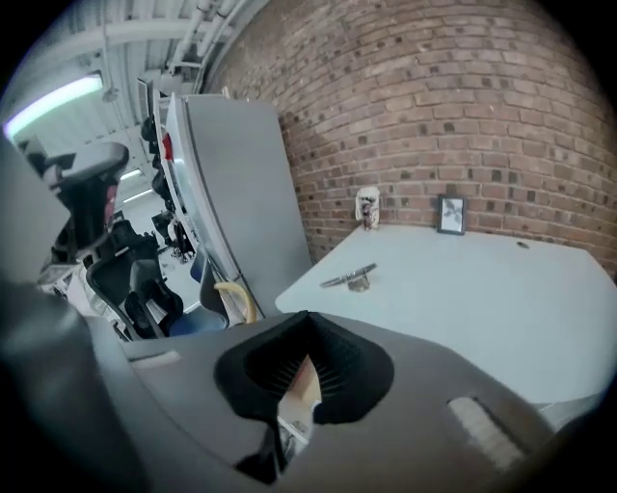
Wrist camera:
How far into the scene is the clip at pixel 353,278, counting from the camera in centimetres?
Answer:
Depth: 35.8 cm.
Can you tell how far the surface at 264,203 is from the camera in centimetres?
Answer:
It's roughly 70.2 cm from the lens.
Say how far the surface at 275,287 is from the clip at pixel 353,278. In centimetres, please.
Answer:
Somewhere around 57.3 cm.
